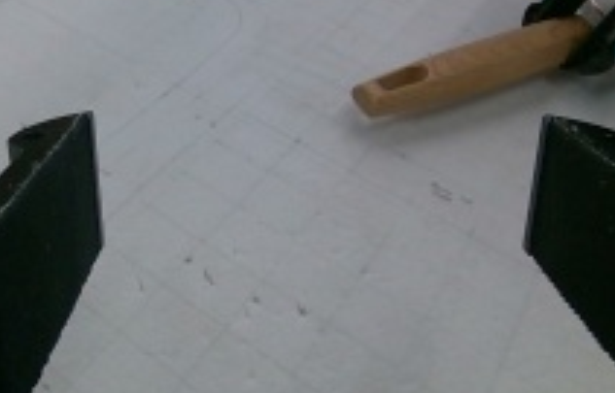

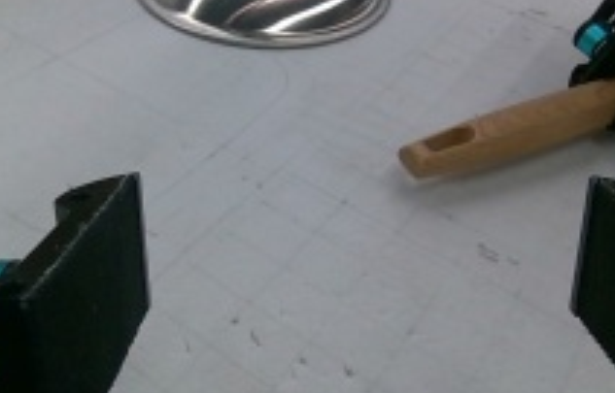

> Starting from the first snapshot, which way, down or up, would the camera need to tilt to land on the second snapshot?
Up.
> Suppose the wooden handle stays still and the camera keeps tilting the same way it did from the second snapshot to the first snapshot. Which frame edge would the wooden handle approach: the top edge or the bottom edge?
The top edge.
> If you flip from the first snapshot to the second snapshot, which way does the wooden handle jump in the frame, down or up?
Down.
